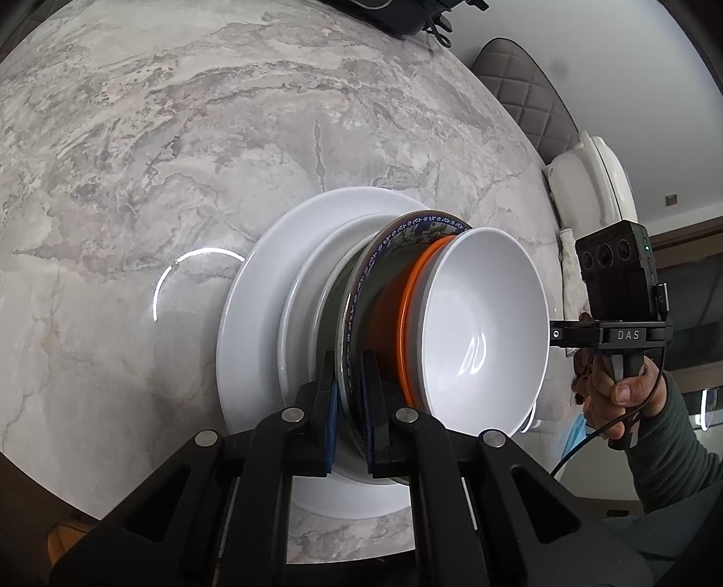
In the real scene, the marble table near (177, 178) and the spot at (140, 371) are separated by 11.0 cm, point to point.
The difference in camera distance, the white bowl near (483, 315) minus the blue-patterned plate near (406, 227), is 3.1 cm.
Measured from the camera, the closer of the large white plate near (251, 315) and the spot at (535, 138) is the large white plate near (251, 315).
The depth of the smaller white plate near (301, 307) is 13.1 cm.
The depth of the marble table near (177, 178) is 12.9 cm.
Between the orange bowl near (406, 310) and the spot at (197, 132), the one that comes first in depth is the orange bowl near (406, 310).
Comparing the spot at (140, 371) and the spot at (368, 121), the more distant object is the spot at (368, 121).
